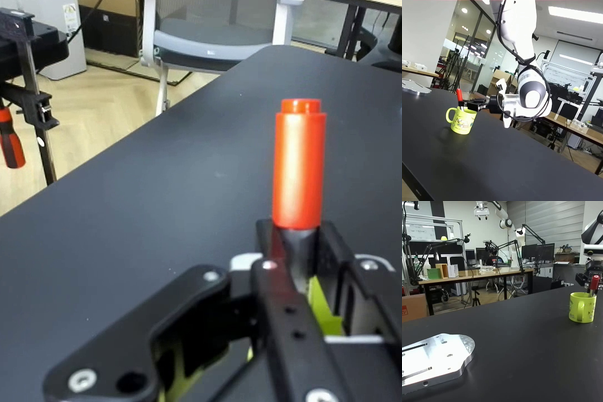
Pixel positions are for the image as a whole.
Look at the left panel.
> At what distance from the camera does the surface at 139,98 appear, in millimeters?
2178 millimeters
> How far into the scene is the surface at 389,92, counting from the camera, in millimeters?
584 millimeters
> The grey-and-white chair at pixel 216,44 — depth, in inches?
54.4 inches
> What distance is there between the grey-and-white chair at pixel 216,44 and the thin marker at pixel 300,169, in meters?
1.333 meters
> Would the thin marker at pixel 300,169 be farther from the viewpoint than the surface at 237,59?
Nope
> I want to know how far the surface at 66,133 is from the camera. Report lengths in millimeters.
1860 millimeters
